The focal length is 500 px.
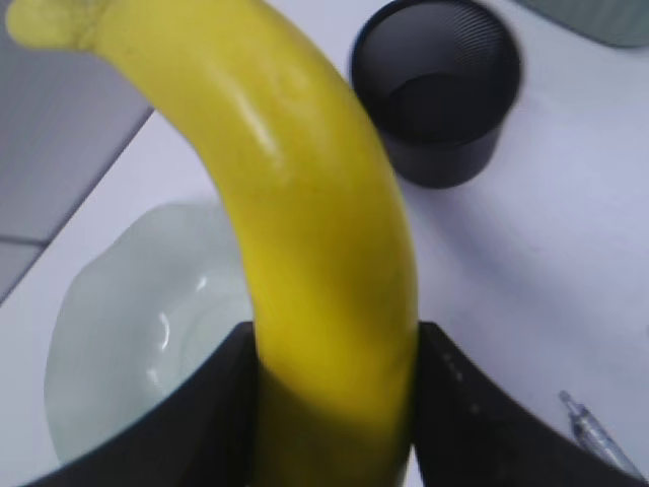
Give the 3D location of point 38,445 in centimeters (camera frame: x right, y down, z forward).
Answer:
(-20.8, 16.1, 36.5)

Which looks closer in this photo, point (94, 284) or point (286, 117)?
point (286, 117)

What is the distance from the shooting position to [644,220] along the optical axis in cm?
30.1

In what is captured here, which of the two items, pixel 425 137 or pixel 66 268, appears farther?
pixel 66 268

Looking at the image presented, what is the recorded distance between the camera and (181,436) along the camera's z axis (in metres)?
0.07

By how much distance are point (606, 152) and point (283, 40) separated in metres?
0.29

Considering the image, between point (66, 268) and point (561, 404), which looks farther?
point (66, 268)

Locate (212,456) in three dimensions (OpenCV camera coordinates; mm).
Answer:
(-16, 34, 74)

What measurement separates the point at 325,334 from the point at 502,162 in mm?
270

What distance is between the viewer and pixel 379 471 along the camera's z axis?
0.09 m

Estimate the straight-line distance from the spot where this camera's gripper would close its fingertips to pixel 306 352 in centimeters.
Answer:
3.6

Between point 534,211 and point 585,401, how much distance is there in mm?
115

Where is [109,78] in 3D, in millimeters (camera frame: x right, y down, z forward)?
(-143, -96, 333)

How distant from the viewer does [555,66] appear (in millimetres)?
324

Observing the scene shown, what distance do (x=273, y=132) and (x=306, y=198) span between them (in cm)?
1.2

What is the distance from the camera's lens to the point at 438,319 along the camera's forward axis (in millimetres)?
318

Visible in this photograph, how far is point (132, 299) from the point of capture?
328 millimetres

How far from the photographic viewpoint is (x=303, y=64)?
0.08 metres

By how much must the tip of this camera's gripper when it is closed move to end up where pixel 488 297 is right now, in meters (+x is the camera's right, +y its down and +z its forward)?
(0.100, 0.011, 0.194)

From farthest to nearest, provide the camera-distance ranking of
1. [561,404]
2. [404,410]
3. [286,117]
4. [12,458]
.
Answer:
[12,458]
[561,404]
[404,410]
[286,117]

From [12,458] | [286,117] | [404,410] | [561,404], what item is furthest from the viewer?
[12,458]

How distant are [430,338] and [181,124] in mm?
66

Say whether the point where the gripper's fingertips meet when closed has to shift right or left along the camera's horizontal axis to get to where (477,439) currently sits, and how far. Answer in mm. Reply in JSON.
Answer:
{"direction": "right", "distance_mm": 19}

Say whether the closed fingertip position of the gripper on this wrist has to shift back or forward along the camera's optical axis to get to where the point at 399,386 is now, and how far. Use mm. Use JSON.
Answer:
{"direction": "back", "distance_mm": 25}

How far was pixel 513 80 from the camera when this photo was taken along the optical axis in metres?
0.23

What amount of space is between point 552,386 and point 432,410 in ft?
0.79

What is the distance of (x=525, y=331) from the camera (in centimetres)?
30.7
